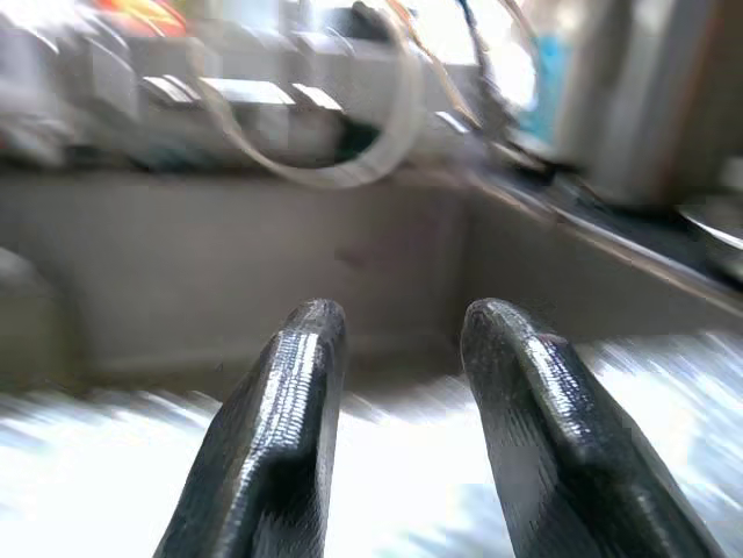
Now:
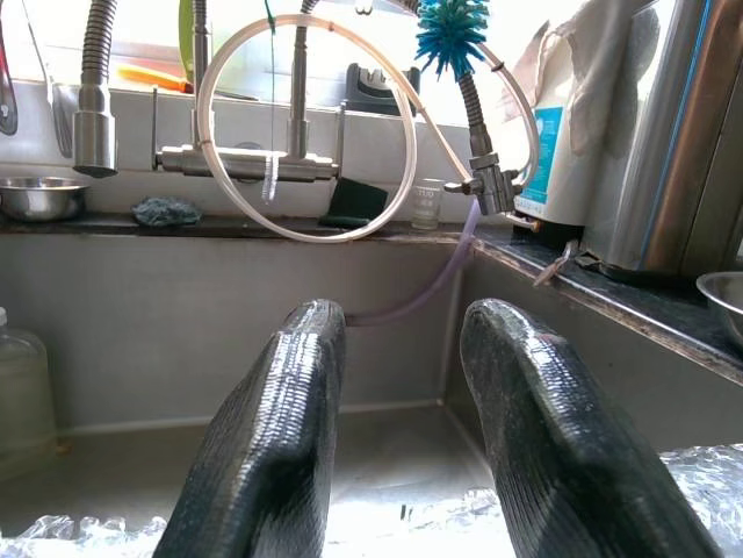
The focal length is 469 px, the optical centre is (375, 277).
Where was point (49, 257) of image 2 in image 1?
[59, 203]
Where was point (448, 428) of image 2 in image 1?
[450, 358]
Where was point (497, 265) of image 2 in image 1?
[498, 201]
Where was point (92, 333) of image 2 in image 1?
[107, 276]
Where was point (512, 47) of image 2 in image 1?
out of view
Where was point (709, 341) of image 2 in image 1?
[701, 269]
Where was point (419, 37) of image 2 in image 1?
out of view
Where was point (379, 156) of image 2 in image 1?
[380, 92]
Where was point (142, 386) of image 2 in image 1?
[158, 326]
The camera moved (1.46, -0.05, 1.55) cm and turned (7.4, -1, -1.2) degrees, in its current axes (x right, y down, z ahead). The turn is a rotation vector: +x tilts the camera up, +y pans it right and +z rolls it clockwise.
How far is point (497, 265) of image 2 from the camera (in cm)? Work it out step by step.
Match in image 1: (498, 201)
Lens distortion: small
With the camera's turn undone = (498, 201) rotated by (-7.4, 1, 1.2) degrees = (506, 265)
Shift in x = 506 - 497 = 9 px, too small to triangulate
Estimated depth ~ 49.5 cm
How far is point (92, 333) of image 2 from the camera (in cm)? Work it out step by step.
Match in image 1: (107, 276)
Lens distortion: small
With the camera's turn undone = (107, 276) rotated by (-7.4, 1, 1.2) degrees = (115, 331)
Shift in x = 115 - 92 = 23 px
Pixels from centre = 115 - 375 = -260 px
Depth = (focal length * move right - pixels from centre * move ahead) / shift = (469 * 1.46 - (-260) * 1.55) / 23 = (684.74 - (-403)) / 23 = 1087.74 / 23 = 47.3 cm
